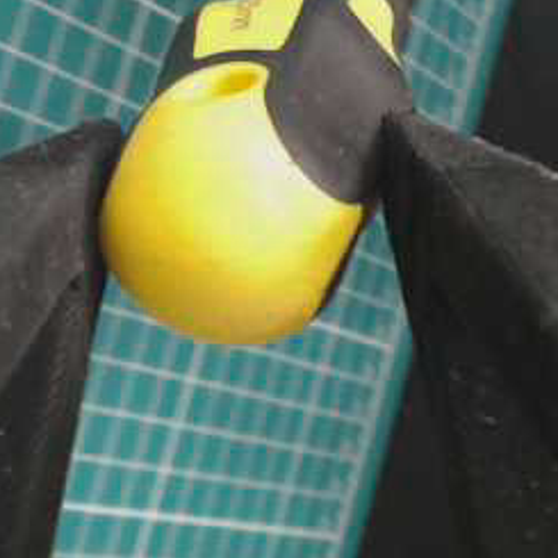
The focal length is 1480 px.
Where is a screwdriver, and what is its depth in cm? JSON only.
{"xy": [279, 112], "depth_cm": 14.0}
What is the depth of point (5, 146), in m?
0.27
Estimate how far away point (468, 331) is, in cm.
12.4
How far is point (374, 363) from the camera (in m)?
0.37
